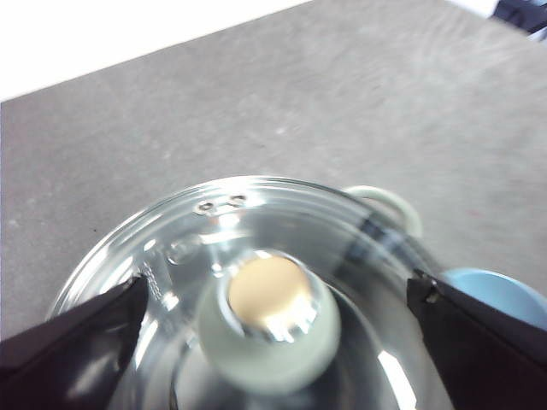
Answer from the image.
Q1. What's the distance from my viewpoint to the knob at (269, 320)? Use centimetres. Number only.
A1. 16.7

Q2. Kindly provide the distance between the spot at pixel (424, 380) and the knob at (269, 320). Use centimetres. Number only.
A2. 12.6

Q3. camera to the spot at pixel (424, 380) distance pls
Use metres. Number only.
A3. 0.234

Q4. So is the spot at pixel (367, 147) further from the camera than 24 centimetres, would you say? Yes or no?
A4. yes

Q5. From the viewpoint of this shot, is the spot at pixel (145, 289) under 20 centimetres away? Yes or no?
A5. yes

